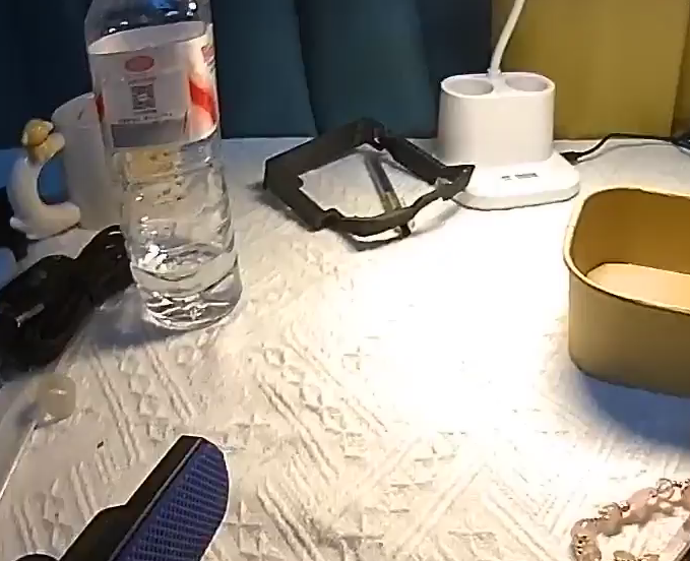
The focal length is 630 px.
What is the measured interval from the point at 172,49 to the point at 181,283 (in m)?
0.12

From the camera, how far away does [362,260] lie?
0.38 metres

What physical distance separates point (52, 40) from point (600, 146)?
497 mm

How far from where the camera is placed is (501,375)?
11.48 inches

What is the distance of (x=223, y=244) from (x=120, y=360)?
0.08 m

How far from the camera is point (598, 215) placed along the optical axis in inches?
12.77

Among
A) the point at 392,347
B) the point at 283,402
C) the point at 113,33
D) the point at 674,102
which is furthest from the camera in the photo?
the point at 674,102

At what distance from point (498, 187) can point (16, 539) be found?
0.37 m

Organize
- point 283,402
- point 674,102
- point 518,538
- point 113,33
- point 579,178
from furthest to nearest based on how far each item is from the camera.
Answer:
point 674,102 > point 579,178 > point 283,402 > point 113,33 > point 518,538

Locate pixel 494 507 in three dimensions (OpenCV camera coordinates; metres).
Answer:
(0.056, 0.090, 0.230)

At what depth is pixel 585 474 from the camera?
23.7 cm

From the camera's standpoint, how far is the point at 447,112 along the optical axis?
0.45m

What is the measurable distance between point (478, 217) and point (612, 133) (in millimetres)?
188

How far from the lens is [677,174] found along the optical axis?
455 millimetres

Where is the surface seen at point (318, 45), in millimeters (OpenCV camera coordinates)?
(-28, -196, 504)

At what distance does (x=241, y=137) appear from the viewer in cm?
55.9

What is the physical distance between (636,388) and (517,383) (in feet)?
0.19

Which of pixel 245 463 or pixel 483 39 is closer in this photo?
pixel 245 463

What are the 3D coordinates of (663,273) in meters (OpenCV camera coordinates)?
(0.184, -0.003, 0.331)

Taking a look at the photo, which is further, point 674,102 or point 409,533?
point 674,102

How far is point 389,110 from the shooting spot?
529 mm

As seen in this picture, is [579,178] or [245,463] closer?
[245,463]

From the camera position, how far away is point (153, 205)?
0.30 m
